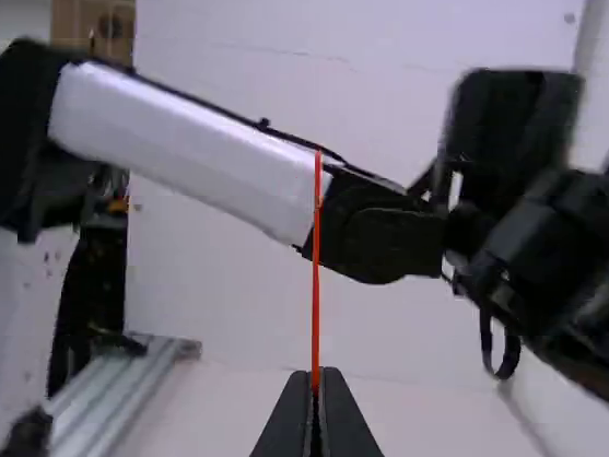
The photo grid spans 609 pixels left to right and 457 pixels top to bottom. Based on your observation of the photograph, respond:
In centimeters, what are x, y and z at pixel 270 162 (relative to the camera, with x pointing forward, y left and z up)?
(25.0, 1.9, 3.8)

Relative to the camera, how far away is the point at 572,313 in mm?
152

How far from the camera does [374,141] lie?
30.86 inches

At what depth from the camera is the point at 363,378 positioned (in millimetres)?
868

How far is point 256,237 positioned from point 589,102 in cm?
63.7

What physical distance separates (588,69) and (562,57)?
1.93 inches

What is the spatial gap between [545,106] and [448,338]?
28.29 inches

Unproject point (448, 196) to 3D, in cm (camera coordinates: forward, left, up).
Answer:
(23.9, -8.1, 1.8)

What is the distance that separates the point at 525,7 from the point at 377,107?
30.2cm

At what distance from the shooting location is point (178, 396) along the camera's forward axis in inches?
29.40

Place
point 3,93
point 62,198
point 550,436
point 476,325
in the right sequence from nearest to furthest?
point 3,93
point 62,198
point 550,436
point 476,325

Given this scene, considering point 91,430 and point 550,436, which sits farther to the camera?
point 550,436

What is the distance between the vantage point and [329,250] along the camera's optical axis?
0.244 m

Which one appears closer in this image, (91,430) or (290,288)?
(91,430)

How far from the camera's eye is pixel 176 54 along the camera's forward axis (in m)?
0.769

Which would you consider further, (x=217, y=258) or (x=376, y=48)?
(x=217, y=258)

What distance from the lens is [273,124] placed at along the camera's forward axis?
0.784m

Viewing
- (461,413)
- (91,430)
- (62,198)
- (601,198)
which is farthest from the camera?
(461,413)

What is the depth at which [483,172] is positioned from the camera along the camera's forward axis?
231 millimetres

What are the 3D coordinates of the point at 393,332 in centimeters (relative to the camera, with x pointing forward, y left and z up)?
(85.2, -17.8, -20.9)

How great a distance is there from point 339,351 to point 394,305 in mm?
145

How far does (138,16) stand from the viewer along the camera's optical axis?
0.762 metres

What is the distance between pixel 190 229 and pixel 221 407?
0.329m
